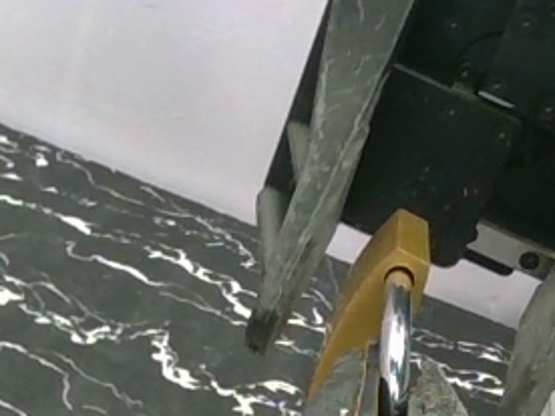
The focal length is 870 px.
How far from the camera would you say the point at (63, 121) is?
Answer:
about 88.3 cm
depth check: the padlock @ (385, 280) beyond the point at (57, 57)?
Answer:
no
Depth to the point at (135, 294), please.
Answer:
about 69.9 cm
From the camera, how far is the point at (463, 157)?
Answer:
about 22.7 cm
Tell me how far it is between the point at (135, 294) and the padlock @ (385, 280).
Answer:
about 56.5 cm
how far away is the point at (63, 121) from the point at (441, 89)
Answer:
about 70.4 cm
Determine the additional camera distance of the point at (276, 364) over the point at (441, 89).
Answer:
about 44.7 cm
What depth would a depth sensor at the camera report for the point at (278, 356)?
Answer:
about 68.2 cm
